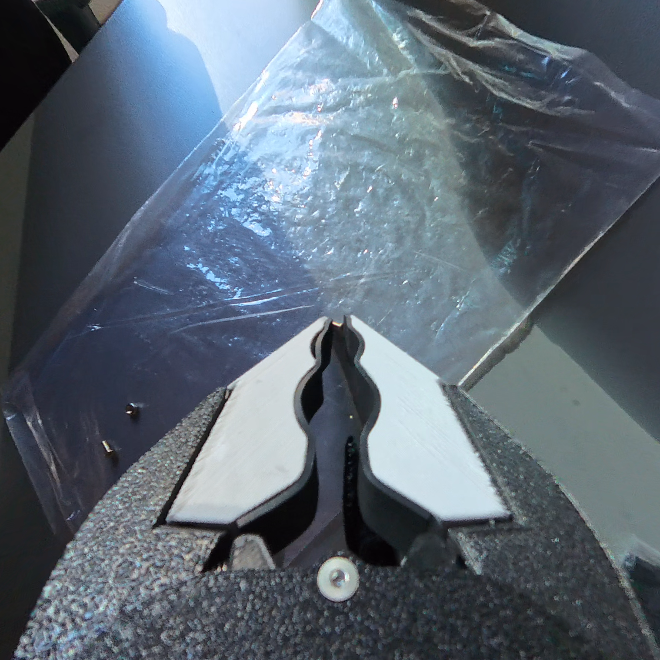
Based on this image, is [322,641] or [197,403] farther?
[197,403]

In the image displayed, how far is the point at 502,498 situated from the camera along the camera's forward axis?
63 millimetres

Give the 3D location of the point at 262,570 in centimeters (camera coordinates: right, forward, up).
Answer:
(-1.0, 5.0, -3.6)

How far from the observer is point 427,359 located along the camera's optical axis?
14.5cm

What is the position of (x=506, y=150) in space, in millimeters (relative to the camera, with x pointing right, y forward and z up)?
(76, 154, 76)

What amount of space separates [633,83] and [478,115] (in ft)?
0.196

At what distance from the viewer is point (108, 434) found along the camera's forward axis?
0.175m

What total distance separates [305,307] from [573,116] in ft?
0.452

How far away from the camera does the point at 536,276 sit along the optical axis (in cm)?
14.1

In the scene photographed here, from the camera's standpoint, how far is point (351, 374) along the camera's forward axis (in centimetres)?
15.1

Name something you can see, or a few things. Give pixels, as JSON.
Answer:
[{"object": "tiny screw", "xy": [337, 323]}, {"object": "clear plastic bag", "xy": [399, 191]}]

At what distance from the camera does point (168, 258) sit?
0.186 metres

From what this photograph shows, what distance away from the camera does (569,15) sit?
158 mm

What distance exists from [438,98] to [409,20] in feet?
0.146

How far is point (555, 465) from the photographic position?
0.411 ft

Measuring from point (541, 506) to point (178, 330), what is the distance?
16.5cm

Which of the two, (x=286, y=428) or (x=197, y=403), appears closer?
(x=286, y=428)

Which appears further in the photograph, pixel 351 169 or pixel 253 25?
pixel 253 25
